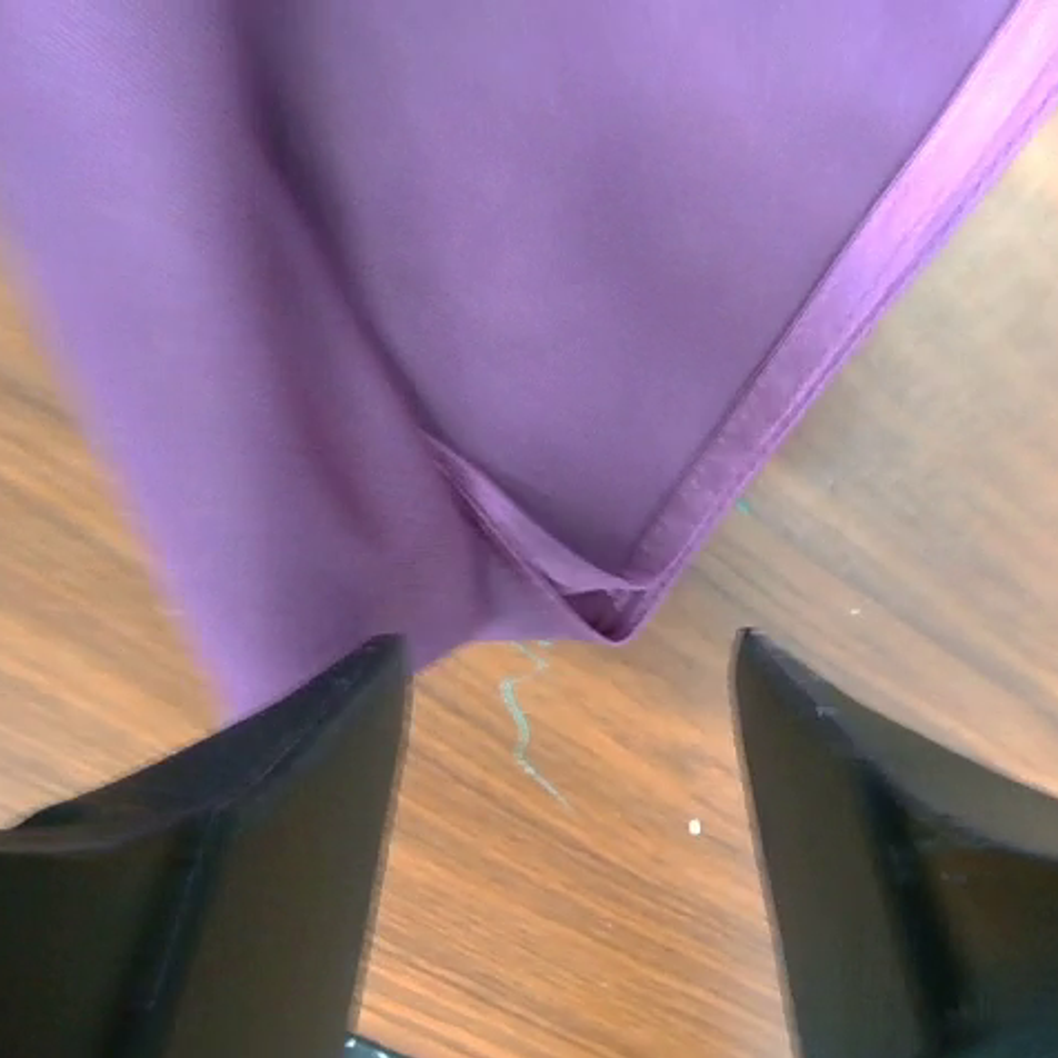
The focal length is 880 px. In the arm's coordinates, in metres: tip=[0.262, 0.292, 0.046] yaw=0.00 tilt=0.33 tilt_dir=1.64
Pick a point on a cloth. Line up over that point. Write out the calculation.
Cloth: at (436, 305)
Going straight down, the gripper lands at: (572, 571)
Offset right in the picture ≈ -0.023 m
Offset up in the picture ≈ 0.051 m
Picture right, in the arm's axes = (cos(yaw), sin(yaw)) = (cos(0.00), sin(0.00)) = (1.000, 0.000)
Picture up, in the arm's axes = (-sin(yaw), cos(yaw)) = (0.000, 1.000)
Move = offset right × picture right + offset up × picture up = -0.023 × (1.000, 0.000) + 0.051 × (0.000, 1.000) = (-0.023, 0.051) m
Target = tip + move = (0.262, 0.292) + (-0.023, 0.051) = (0.239, 0.343) m
Distance to move = √((-0.023)² + 0.051²) = 0.056 m
Already lined up (within 0.02 m)? 0.056 ≥ 0.02, so no
